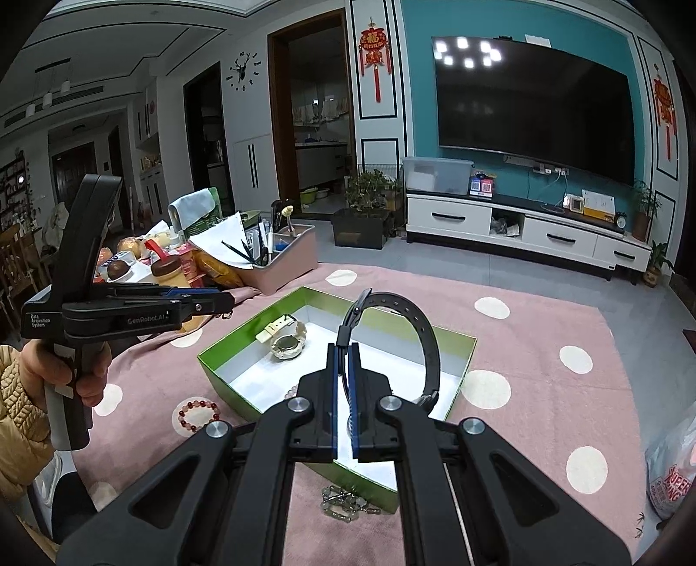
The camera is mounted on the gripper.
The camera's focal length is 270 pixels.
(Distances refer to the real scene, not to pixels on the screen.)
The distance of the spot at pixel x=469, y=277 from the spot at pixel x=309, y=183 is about 2.5 m.
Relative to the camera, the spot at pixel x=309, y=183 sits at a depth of 3.3 m.
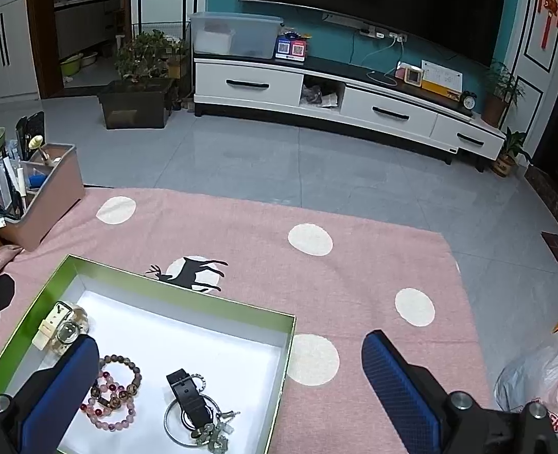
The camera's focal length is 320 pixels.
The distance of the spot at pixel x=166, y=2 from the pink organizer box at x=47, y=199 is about 1.8 m.
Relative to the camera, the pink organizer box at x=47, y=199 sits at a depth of 0.4 m.
